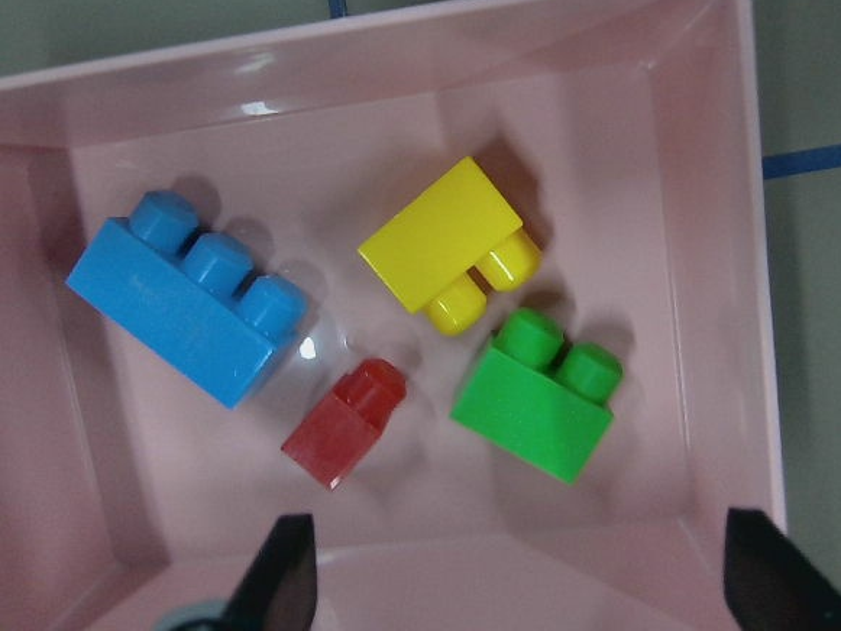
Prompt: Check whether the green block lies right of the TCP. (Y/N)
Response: Y

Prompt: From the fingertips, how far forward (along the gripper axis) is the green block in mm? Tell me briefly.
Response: Looks like 130 millimeters.

